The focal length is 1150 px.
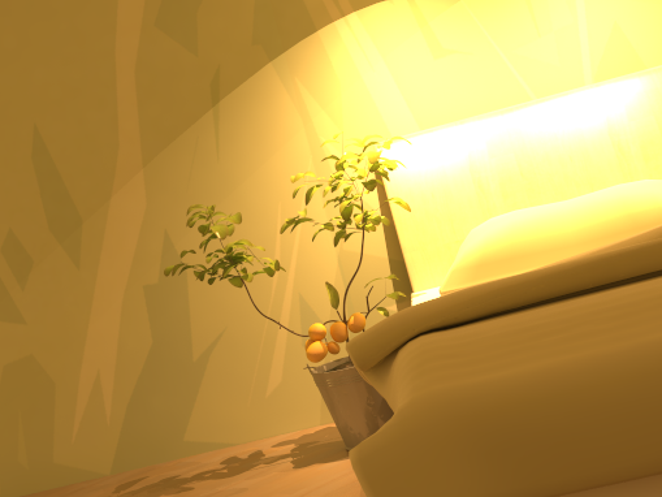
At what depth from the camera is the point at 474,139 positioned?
12.8ft

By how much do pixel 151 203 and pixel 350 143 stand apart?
737 mm

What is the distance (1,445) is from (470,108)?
81.1 inches

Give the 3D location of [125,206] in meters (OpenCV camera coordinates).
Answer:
(-0.73, -0.15, 4.08)

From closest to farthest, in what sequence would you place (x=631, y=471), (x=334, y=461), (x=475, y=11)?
(x=631, y=471) < (x=334, y=461) < (x=475, y=11)

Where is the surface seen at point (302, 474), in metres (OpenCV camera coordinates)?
(-0.09, 0.65, 3.41)

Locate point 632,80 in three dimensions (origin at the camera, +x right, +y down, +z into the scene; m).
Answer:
(0.99, -0.56, 3.89)

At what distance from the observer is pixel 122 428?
13.5ft

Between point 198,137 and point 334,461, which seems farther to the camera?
point 198,137

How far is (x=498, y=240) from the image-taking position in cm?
337

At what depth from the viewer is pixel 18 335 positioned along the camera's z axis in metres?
4.13

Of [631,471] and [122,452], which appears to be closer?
[631,471]

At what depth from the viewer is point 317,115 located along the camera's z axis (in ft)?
13.2

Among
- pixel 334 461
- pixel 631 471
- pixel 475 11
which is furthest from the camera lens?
pixel 475 11

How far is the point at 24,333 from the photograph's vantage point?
4131 millimetres

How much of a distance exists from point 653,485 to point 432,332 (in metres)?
0.79

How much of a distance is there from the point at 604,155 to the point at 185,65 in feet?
4.76

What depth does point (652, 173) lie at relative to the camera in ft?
12.4

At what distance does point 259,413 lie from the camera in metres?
4.09

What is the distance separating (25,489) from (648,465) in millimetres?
2986

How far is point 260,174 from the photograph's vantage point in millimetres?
4046

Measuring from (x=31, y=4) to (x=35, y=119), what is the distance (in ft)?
1.37

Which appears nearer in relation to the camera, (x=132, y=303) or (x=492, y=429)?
(x=492, y=429)
